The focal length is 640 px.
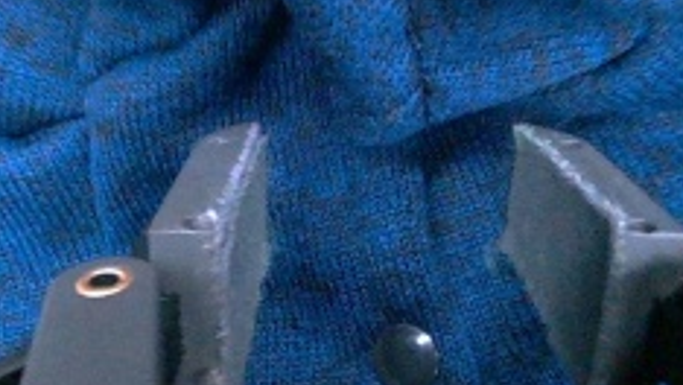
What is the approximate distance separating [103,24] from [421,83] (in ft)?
0.20

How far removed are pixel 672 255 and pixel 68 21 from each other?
10.8 centimetres

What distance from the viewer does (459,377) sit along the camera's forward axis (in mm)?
115

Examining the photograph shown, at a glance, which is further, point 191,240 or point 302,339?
point 302,339

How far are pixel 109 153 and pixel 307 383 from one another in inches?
2.21

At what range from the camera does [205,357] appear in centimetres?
7.5

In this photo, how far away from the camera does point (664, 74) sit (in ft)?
0.34

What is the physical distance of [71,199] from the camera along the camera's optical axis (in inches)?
4.75

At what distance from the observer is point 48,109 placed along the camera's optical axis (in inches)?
4.75

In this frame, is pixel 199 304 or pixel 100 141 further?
pixel 100 141

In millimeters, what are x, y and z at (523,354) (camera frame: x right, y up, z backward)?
(28, -25, -100)

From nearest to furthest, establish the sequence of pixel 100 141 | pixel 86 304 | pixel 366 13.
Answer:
pixel 86 304
pixel 366 13
pixel 100 141

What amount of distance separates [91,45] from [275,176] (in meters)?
0.04

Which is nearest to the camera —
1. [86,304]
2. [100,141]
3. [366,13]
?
[86,304]

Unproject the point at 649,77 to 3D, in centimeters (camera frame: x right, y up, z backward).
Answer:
(5.0, 1.9, -10.2)

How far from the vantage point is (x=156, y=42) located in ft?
0.38

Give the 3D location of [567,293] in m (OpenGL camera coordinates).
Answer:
(0.028, -0.012, -0.081)

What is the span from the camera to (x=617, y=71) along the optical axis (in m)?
0.10

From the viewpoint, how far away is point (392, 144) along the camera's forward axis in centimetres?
11.3

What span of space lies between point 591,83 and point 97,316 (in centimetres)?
7.9

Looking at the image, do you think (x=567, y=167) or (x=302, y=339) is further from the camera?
(x=302, y=339)

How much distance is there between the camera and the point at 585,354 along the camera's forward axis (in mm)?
77

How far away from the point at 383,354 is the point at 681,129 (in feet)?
0.21
